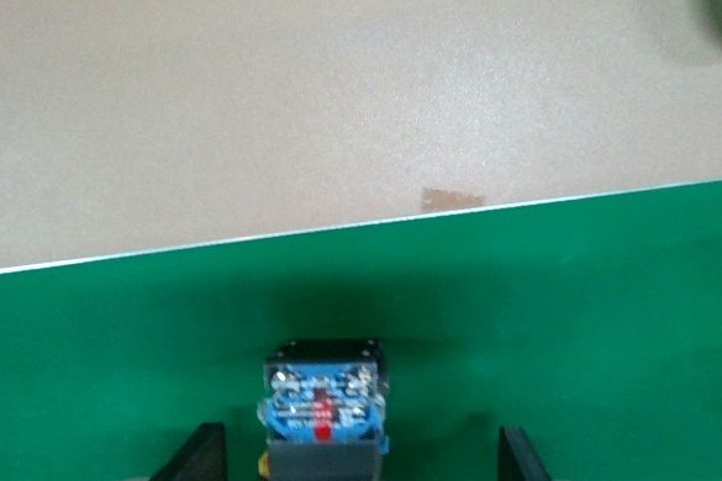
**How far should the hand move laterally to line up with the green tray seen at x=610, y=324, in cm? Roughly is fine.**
8 centimeters to the right, more or less.

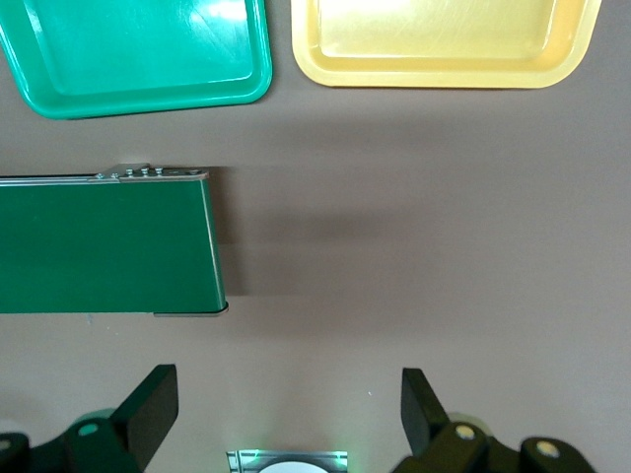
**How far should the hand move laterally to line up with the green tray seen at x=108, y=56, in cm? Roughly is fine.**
20 centimeters to the left, more or less.

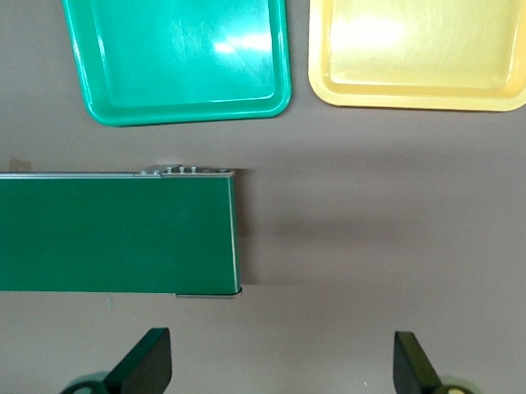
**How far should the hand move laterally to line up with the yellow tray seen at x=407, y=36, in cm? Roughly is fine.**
13 centimeters to the right, more or less.

